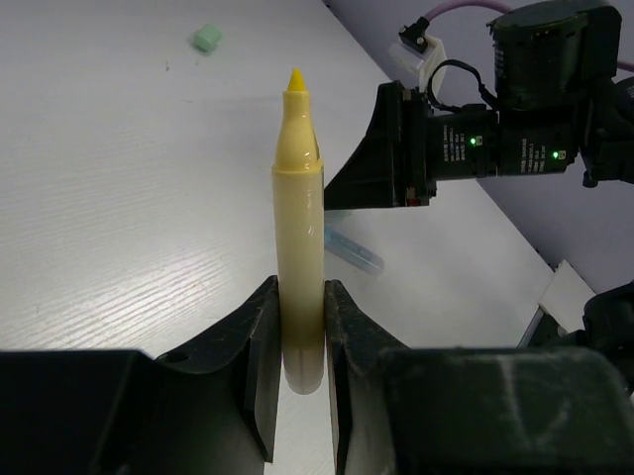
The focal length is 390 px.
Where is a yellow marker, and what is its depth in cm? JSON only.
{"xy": [299, 198], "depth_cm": 10.6}
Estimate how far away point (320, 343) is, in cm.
8.3
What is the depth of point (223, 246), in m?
0.35
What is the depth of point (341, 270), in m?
0.41
